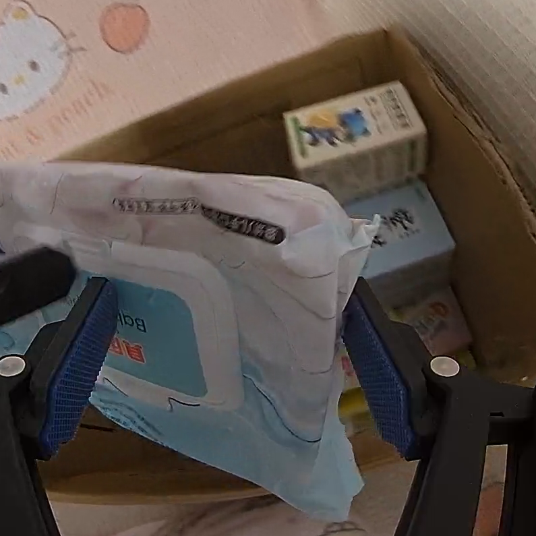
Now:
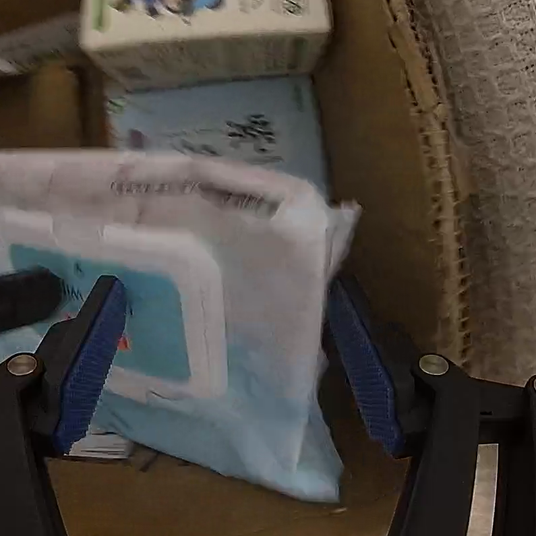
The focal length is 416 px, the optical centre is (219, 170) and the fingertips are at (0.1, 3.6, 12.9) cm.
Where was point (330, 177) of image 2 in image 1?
[456, 243]
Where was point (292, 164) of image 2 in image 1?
[426, 236]
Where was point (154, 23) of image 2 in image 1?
[334, 149]
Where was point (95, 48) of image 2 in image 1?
[303, 168]
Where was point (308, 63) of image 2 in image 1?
[420, 163]
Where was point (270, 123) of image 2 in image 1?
[408, 212]
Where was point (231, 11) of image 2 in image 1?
[374, 135]
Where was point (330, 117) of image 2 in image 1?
[443, 200]
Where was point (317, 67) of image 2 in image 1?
[426, 167]
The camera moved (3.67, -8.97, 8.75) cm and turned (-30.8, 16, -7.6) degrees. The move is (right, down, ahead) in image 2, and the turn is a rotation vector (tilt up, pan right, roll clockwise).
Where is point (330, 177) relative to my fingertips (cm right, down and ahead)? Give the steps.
Match in image 1: (456, 243)
Lens distortion: too large to triangulate
Estimated depth ~ 18.7 cm
Right of the camera = (x - centre x) * depth / focal length = (330 - 219) * 18.7 / 416 = 5.0 cm
Down from the camera = (y - centre y) * depth / focal length = (177 - 170) * 18.7 / 416 = 0.3 cm
From the fingertips = (right, down, depth) - fingertips = (5.0, 0.3, 18.7) - (0.1, 3.6, 12.9) = (4.9, -3.3, 5.8) cm
Between the fingers? no
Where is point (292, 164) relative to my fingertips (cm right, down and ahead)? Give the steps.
Match in image 1: (426, 236)
Lens distortion: too large to triangulate
Estimated depth ~ 19.1 cm
Right of the camera = (x - centre x) * depth / focal length = (292 - 219) * 19.1 / 416 = 3.4 cm
Down from the camera = (y - centre y) * depth / focal length = (164 - 170) * 19.1 / 416 = -0.3 cm
From the fingertips = (right, down, depth) - fingertips = (3.4, -0.3, 19.1) - (0.1, 3.6, 12.9) = (3.3, -3.9, 6.2) cm
Between the fingers? no
